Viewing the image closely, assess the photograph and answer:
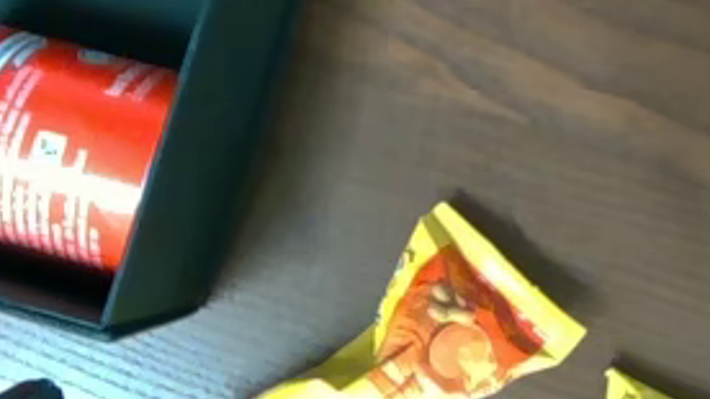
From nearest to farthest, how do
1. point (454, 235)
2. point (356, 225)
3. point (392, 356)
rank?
point (392, 356) → point (454, 235) → point (356, 225)

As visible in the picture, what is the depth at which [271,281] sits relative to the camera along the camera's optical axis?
1.005ft

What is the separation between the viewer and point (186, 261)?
27.7cm

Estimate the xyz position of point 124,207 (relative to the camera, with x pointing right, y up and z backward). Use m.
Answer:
(-0.062, -0.002, -0.241)

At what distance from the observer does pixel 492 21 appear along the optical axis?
30.4 centimetres

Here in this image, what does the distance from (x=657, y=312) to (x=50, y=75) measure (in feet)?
0.701

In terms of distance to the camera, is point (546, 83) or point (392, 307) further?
point (546, 83)

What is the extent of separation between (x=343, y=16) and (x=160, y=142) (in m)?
0.107

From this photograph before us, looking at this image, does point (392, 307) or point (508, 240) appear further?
point (508, 240)

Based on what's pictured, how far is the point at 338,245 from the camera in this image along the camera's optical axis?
30.5 cm

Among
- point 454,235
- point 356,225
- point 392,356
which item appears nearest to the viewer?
point 392,356

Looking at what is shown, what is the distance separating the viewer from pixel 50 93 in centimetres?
24.6

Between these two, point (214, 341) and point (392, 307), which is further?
point (214, 341)

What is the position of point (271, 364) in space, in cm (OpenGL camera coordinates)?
(-2.8, -5.7, -30.5)

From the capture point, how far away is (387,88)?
1.004 ft

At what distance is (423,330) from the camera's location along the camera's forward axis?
0.854 feet

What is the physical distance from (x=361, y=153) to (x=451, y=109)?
0.036 m

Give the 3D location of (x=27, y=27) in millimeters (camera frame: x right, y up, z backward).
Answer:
(-118, 63, -317)

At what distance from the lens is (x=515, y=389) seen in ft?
0.970

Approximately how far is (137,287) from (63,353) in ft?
0.282

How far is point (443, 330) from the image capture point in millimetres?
262

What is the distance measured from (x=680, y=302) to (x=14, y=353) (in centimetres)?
23.6

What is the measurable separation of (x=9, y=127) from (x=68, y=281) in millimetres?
71
